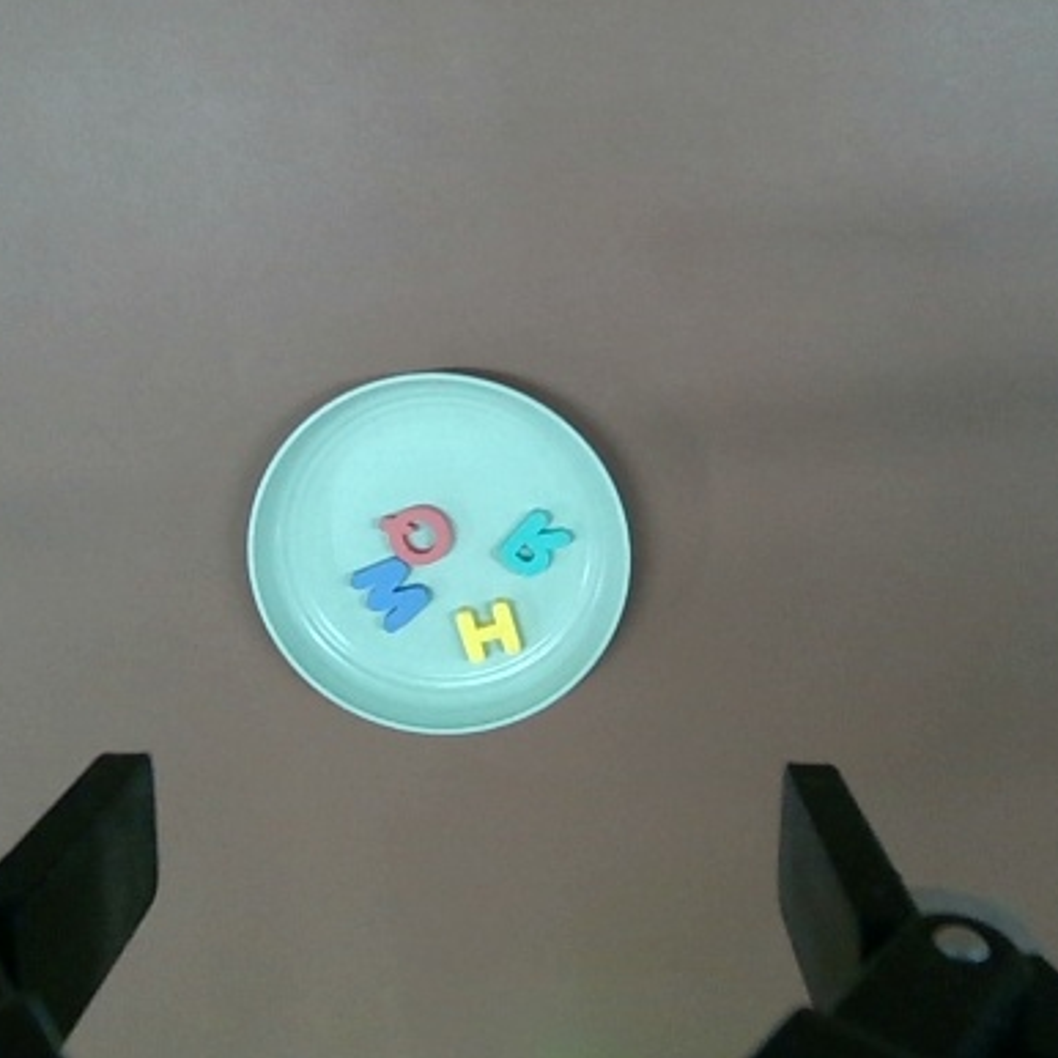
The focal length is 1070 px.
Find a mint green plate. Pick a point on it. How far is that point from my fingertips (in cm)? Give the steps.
Where the fingertips would meet: at (470, 816), depth ~ 16.4 cm
Mint green plate: at (464, 445), depth ~ 56.2 cm
Ahead = object depth - fingertip depth = 56.2 - 16.4 = 39.8 cm
Right of the fingertips ~ -2.8 cm
Down from the fingertips ~ -4.6 cm
Straight-line distance = sqrt(ahead**2 + right**2 + down**2) = sqrt(39.8**2 + (-2.8)**2 + (-4.6)**2) = 40.2 cm
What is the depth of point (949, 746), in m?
0.606
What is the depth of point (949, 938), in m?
0.106
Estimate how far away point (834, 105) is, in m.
0.528
